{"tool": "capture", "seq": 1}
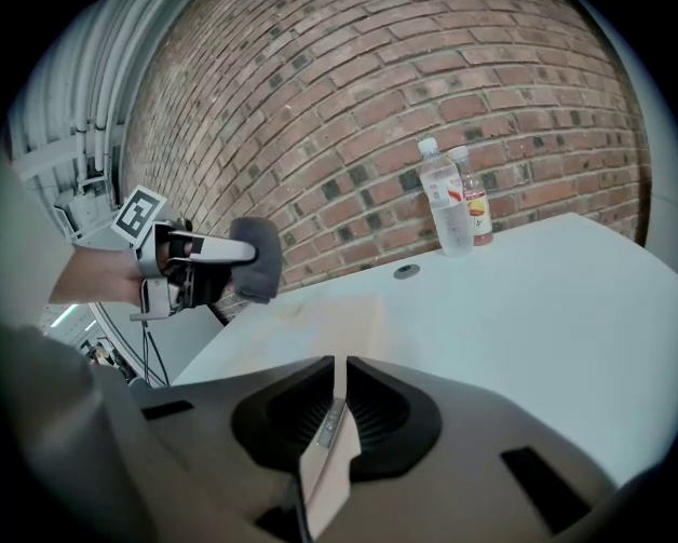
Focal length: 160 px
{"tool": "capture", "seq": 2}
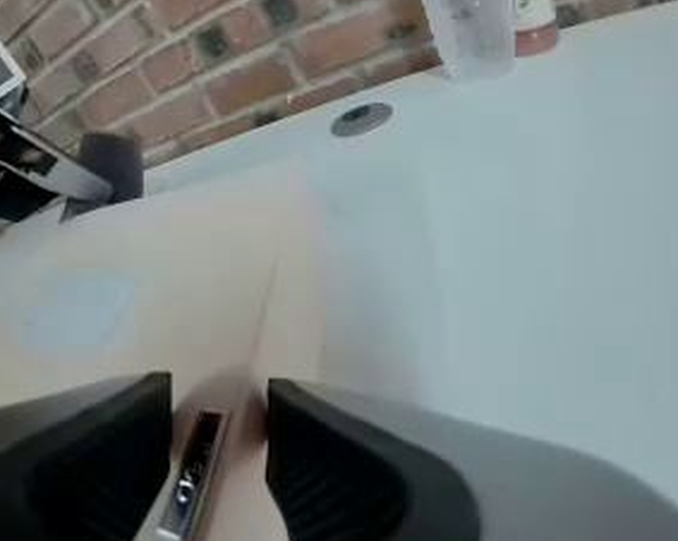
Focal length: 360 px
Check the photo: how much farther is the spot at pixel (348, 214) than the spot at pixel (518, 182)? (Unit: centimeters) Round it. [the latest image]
Roughly 3 centimeters.

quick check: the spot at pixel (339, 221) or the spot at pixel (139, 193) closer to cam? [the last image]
The spot at pixel (339, 221).

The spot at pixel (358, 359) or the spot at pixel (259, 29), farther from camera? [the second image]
The spot at pixel (259, 29).

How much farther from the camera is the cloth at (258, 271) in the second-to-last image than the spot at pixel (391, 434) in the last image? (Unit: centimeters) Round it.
11 centimeters.

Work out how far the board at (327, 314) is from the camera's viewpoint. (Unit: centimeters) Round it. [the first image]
Roughly 35 centimeters.

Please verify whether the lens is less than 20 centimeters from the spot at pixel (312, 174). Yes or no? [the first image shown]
No.

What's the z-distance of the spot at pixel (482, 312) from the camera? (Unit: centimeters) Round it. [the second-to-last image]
Roughly 16 centimeters.

